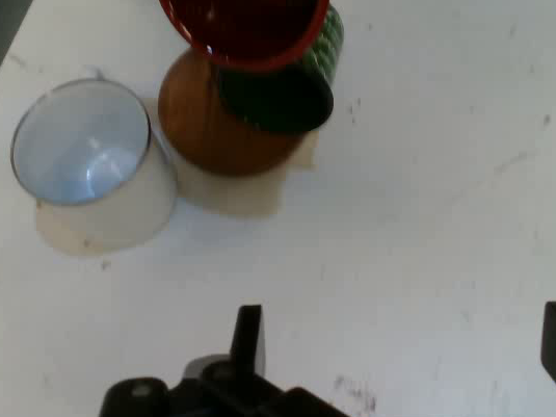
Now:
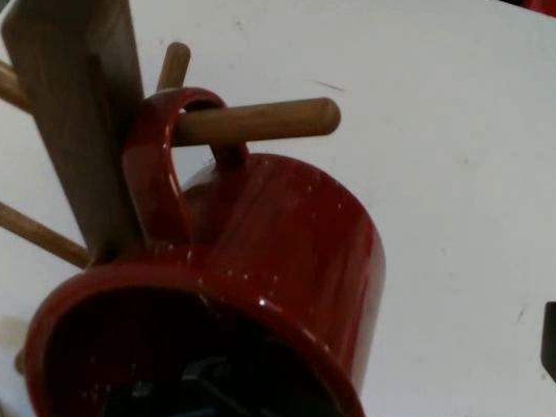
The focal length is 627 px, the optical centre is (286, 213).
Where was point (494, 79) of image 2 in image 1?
out of view
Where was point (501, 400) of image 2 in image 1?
[496, 94]
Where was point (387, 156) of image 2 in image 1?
out of view
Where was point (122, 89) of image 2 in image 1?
out of view
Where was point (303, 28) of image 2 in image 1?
out of view
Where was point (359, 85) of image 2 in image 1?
out of view
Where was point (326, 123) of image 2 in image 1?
out of view
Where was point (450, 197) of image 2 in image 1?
out of view
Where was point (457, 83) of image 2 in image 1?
out of view
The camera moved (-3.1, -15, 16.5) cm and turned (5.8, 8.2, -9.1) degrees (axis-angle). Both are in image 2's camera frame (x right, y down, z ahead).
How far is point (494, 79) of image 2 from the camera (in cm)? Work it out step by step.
In image 1: out of view, so can't triangulate
Depth ≈ 57.7 cm
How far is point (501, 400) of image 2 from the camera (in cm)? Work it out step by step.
In image 1: (496, 94)
Lens distortion: small
Without the rotation = (496, 94) rotated by (-5.8, -8.2, 9.1) degrees = (409, 188)
Parallax in y = 188 - 400 = -212 px
Pixels from centre = 188 - 213 = -25 px
Depth = (focal length · move down - pixels from centre · move ahead) / parallax = (627 · (-15) - (-25) · 16.5) / (-212) = (-9405 - (-412.5)) / (-212) = -8992.5 / (-212) = 42.4 cm
